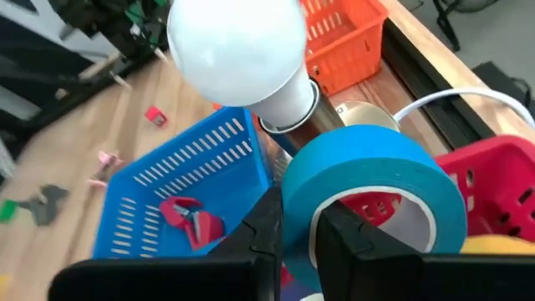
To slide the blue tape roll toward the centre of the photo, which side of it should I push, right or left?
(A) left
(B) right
(B) right
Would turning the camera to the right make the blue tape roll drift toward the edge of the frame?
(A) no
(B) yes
(A) no
